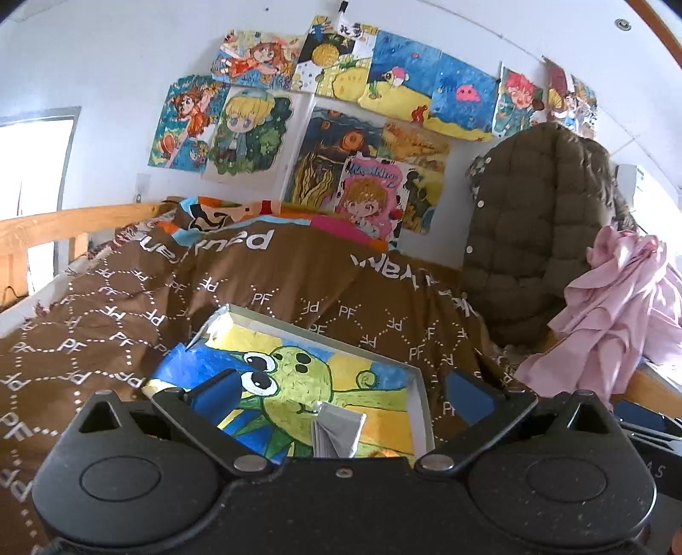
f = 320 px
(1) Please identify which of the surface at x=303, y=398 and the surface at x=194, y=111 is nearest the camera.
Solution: the surface at x=303, y=398
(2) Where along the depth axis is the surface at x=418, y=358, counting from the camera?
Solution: 56.4 centimetres
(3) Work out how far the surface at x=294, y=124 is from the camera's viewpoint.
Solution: 97.3 centimetres
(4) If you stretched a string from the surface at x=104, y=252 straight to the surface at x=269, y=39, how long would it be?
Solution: 94.3 centimetres
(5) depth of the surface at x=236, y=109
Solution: 93.6 centimetres
